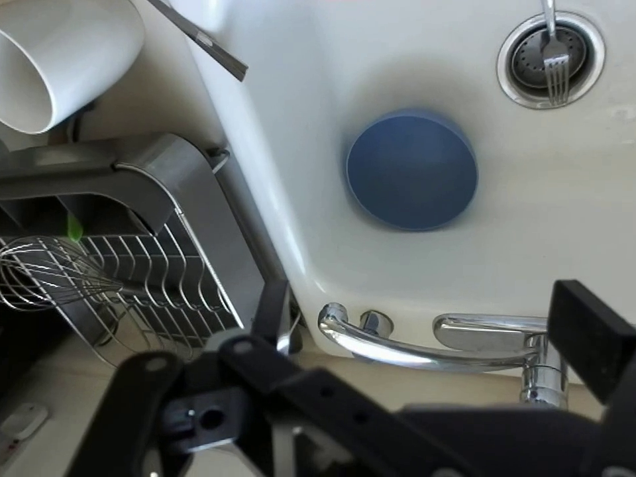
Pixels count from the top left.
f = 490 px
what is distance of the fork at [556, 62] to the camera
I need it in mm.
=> It's about 554 mm away.
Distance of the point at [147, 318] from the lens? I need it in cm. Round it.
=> 71 cm, roughly.
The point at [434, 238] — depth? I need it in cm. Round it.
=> 67 cm, roughly.
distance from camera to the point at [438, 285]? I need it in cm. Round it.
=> The camera is 62 cm from the point at [438, 285].
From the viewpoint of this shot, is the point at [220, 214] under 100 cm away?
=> yes
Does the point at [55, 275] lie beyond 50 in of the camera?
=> no
